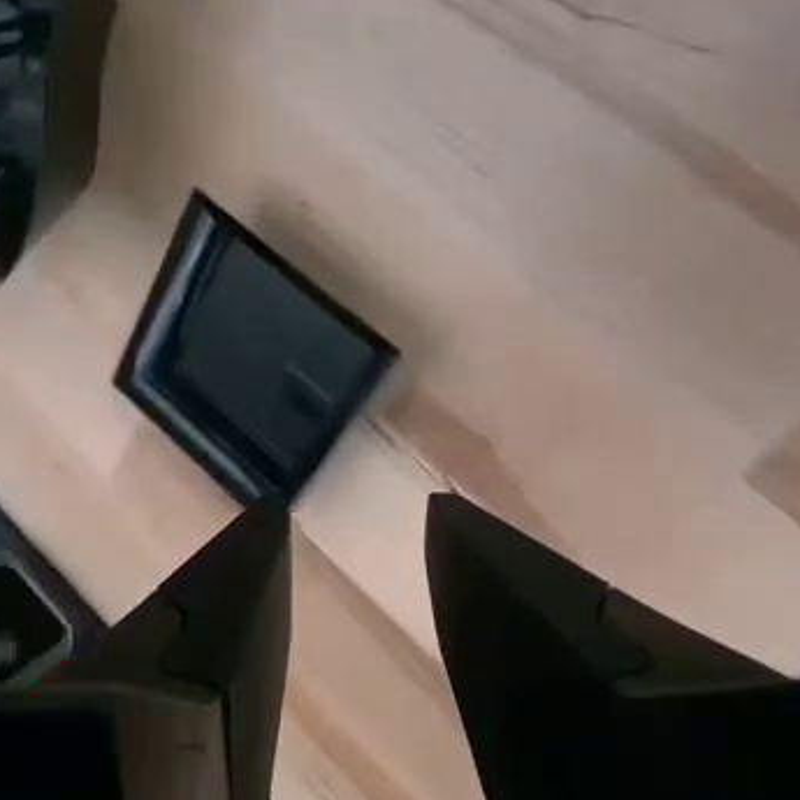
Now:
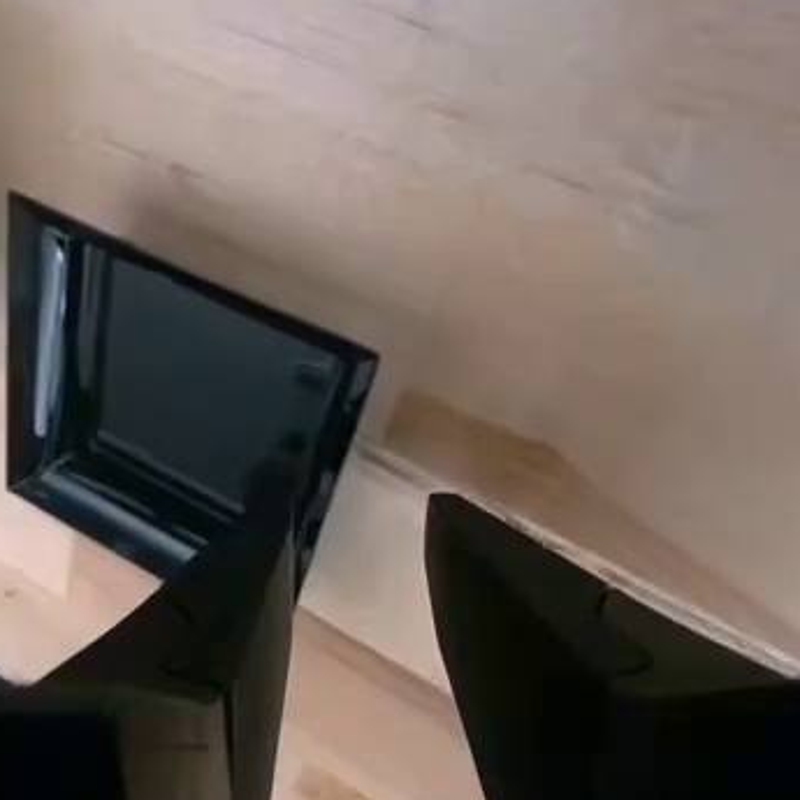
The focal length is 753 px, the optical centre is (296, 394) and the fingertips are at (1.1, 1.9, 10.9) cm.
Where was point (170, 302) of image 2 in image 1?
[265, 283]
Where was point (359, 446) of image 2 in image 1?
[365, 412]
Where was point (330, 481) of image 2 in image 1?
[337, 432]
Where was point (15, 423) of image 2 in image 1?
[133, 339]
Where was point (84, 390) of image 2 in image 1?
[181, 328]
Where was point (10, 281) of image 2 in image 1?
[171, 245]
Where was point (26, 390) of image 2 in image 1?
[148, 318]
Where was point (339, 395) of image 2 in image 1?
[364, 374]
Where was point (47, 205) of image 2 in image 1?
[214, 201]
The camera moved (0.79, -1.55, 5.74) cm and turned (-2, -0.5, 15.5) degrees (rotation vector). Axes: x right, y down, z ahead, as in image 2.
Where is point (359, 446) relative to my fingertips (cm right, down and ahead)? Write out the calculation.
In image 1: (365, 412)
Lens distortion: small
Without the rotation = (365, 412) rotated by (2, 0.5, -15.5) degrees = (370, 366)
Parallax in y = 366 - 446 = -80 px
Pixels from centre = 366 - 394 = -28 px
Depth = (focal length * move down - pixels from centre * move ahead) / parallax = (753 * (-1.55) - (-28) * 5.74) / (-80) = (-1167.15 - (-160.72)) / (-80) = -1006.43 / (-80) = 12.6 cm
Right of the camera = (x - centre x) * depth / focal length = (359 - 296) * 12.6 / 753 = 1.1 cm
Down from the camera = (y - centre y) * depth / focal length = (446 - 394) * 12.6 / 753 = 0.9 cm
Offset = (right, down, depth) - fingertips = (1.1, 0.9, 12.6) - (1.1, 1.9, 10.9) = (0.0, -1.0, 1.7) cm
Would closing now pinch that exact spot? no
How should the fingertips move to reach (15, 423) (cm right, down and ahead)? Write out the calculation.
In image 1: (133, 339)
Lens distortion: small
Without the rotation = (133, 339) rotated by (2, 0.5, -15.5) degrees = (127, 358)
Parallax in x = 127 - 15 = 112 px
Pixels from centre = 127 - 296 = -169 px
Depth = (focal length * move right - pixels from centre * move ahead) / parallax = (753 * 0.79 - (-169) * 5.74) / 112 = (594.87 - (-970.06)) / 112 = 1564.93 / 112 = 14.0 cm
Right of the camera = (x - centre x) * depth / focal length = (15 - 296) * 14.0 / 753 = -5.2 cm
Down from the camera = (y - centre y) * depth / focal length = (423 - 394) * 14.0 / 753 = 0.5 cm
Offset = (right, down, depth) - fingertips = (-5.2, 0.5, 14.0) - (1.1, 1.9, 10.9) = (-6.3, -1.4, 3.1) cm
Would closing now pinch that exact spot? no
